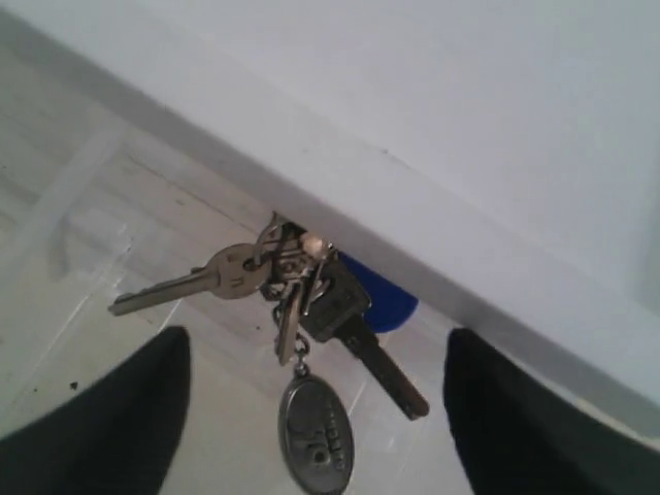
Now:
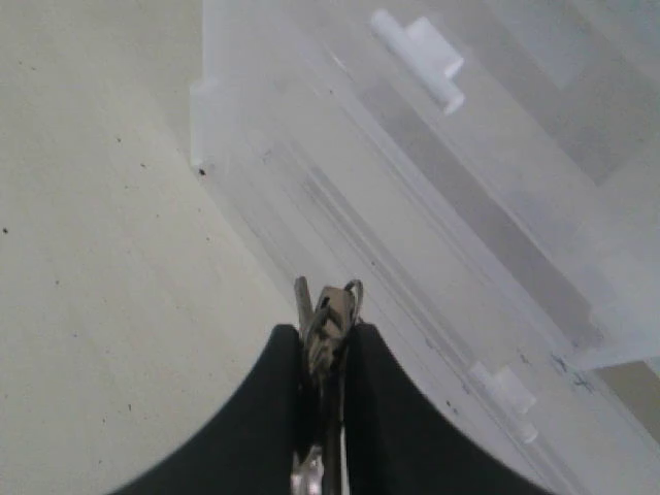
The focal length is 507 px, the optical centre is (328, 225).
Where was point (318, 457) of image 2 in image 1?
moved
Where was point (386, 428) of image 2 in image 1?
on the gripper
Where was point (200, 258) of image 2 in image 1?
out of view
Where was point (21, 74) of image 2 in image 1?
out of view
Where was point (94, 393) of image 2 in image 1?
out of view
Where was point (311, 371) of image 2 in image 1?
moved
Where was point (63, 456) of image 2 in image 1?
out of view
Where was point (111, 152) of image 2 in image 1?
out of view
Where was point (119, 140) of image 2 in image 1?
out of view
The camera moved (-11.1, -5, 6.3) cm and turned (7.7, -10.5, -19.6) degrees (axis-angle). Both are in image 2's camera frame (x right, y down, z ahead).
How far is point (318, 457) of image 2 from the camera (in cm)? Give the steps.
Match in image 1: it moved, so can't triangulate
Depth ≈ 10.6 cm
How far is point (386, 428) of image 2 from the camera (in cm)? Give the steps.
Match in image 1: it moves with the camera, so can't triangulate
Depth ≈ 7.6 cm
